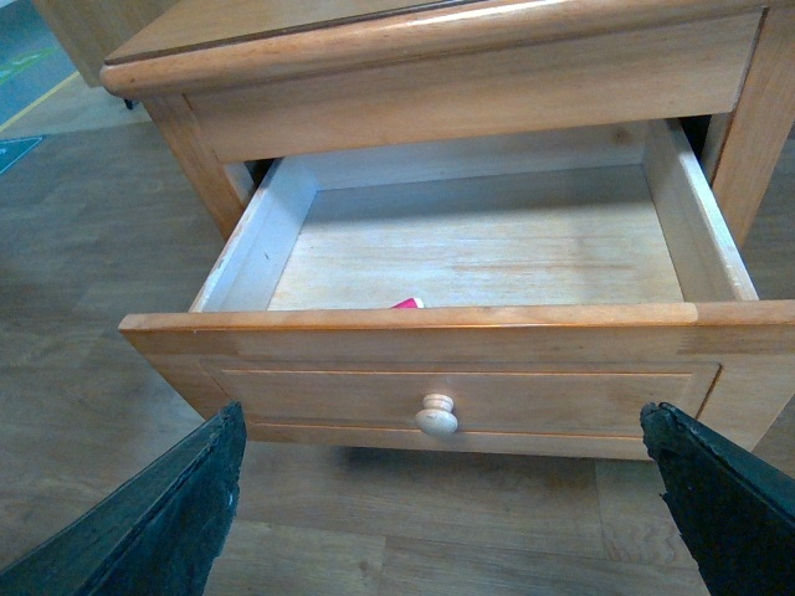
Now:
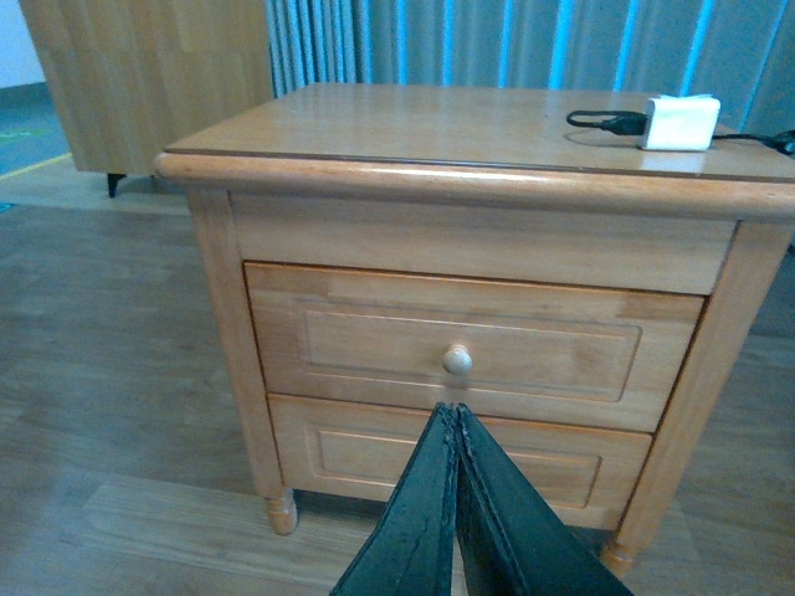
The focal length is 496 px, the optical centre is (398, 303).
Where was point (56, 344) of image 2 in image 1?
[115, 266]
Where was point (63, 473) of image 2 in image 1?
[148, 378]
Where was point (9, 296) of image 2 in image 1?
[65, 227]
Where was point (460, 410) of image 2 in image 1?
on the gripper
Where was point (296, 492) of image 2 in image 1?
hidden
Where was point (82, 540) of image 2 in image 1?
[175, 430]
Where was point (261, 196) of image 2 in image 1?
[216, 93]
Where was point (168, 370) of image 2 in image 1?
hidden
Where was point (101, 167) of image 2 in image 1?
hidden
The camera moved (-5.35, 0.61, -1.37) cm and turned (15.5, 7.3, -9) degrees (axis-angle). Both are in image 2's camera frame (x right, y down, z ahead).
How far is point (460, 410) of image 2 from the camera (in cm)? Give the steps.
Same point in image 1: it moves with the camera, so can't triangulate
Depth: about 9.5 cm
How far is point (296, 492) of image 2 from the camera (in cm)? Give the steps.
Same point in image 1: hidden, so can't triangulate
Depth: about 69.9 cm
